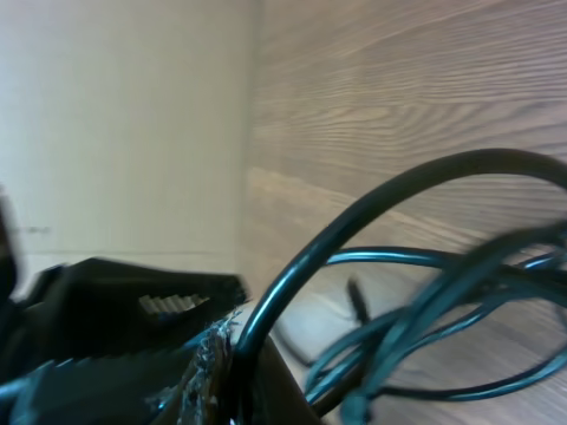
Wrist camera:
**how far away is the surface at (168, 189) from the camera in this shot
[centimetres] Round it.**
86 cm

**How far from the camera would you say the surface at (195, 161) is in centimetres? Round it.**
88 cm

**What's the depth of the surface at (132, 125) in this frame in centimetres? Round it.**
81 cm

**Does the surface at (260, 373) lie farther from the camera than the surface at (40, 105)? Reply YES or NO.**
NO

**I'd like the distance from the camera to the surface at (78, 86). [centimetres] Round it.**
75 cm

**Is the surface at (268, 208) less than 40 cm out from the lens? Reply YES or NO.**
NO

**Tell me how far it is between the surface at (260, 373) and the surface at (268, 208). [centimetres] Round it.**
74 cm

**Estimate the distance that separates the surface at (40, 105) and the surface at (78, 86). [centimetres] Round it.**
8 cm

